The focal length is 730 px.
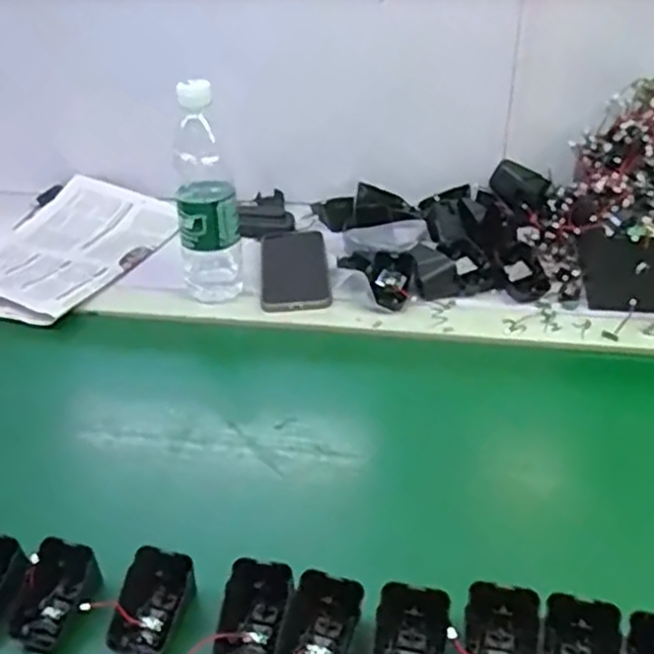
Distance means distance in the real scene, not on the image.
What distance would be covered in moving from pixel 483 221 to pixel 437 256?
0.284 ft

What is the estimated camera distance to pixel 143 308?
2.724 feet

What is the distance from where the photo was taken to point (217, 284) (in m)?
0.828

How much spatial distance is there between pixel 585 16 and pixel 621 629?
25.66 inches

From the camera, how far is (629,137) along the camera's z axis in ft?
2.553

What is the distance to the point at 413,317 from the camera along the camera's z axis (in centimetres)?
76.8

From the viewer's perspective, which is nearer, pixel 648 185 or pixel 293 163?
pixel 648 185

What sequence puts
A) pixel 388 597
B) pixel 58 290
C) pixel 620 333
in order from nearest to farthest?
pixel 388 597, pixel 620 333, pixel 58 290

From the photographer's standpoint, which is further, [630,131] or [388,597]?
[630,131]

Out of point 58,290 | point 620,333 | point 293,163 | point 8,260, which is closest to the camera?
point 620,333

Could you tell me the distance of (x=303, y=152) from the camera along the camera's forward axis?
1.208m

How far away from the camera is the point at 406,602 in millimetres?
458

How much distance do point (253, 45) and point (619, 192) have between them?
2.196 feet

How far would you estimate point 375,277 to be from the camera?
2.637ft

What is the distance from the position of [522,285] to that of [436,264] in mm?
95

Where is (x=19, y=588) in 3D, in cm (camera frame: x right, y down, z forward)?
(-21.2, 18.0, 48.7)

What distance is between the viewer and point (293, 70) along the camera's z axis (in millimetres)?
1151

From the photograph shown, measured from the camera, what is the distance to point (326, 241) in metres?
0.920

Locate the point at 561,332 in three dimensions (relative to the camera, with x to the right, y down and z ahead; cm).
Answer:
(23.5, 0.6, 74.1)

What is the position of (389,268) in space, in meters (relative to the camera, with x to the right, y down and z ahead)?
(0.068, -0.064, 0.805)

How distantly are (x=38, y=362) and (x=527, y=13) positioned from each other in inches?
27.60

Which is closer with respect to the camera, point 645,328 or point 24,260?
point 645,328

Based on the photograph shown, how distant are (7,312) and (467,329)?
1.630 feet
